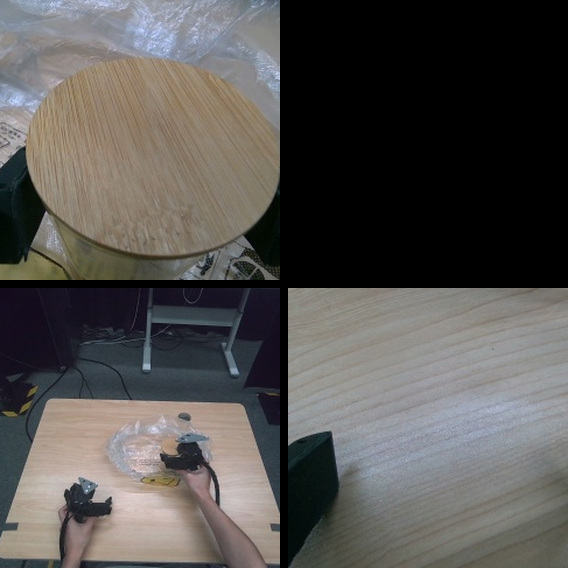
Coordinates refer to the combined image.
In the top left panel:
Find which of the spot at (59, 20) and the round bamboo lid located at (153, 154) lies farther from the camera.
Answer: The spot at (59, 20) lies farther out.
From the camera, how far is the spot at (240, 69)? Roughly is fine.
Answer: Depth: 0.15 m.
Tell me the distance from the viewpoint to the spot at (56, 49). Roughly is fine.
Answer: Estimated at 0.23 m.
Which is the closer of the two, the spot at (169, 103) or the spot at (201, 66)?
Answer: The nearer one is the spot at (169, 103).
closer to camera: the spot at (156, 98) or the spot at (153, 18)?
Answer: Should be the spot at (156, 98).
